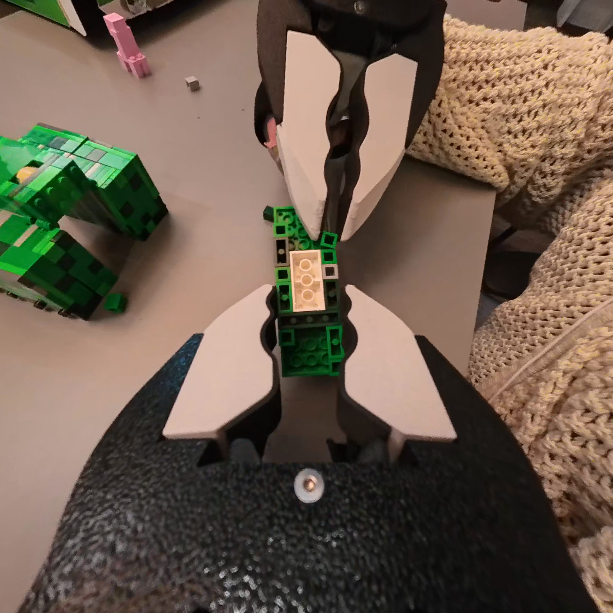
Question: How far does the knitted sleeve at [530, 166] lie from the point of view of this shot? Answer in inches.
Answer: Roughly 9.2 inches from the viewpoint.

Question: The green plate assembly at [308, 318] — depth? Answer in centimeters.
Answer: Approximately 13.0 centimeters.

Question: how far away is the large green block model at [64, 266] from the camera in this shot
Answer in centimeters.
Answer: Approximately 13.8 centimeters.

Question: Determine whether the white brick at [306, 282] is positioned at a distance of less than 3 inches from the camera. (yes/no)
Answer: No

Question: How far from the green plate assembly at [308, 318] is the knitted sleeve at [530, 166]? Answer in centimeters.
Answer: Estimated: 26.5 centimeters.

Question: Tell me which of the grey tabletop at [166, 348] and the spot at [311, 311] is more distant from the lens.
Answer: the grey tabletop at [166, 348]

